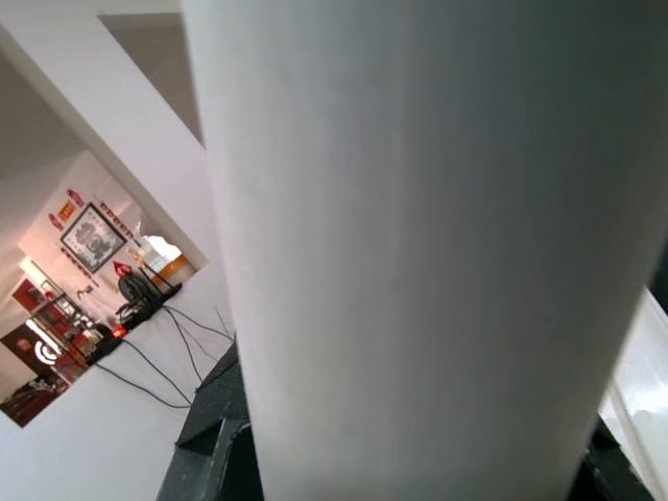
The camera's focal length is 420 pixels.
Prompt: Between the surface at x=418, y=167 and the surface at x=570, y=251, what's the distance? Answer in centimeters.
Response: 1.9 centimeters

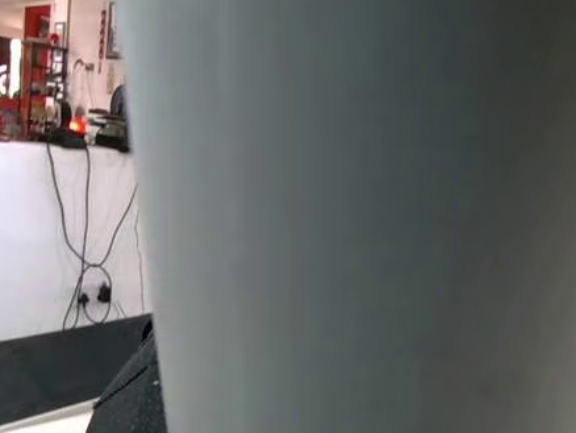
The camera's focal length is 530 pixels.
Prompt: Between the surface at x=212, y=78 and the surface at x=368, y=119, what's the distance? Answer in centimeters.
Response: 1.4 centimeters

